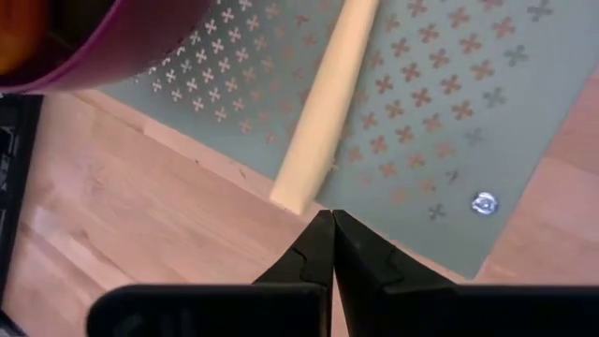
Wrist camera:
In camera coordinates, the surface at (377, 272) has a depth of 6.2 cm.
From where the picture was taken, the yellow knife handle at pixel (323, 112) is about 12.9 cm away.
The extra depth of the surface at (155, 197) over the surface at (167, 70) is 21.2 cm.
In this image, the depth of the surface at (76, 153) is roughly 43.7 cm.
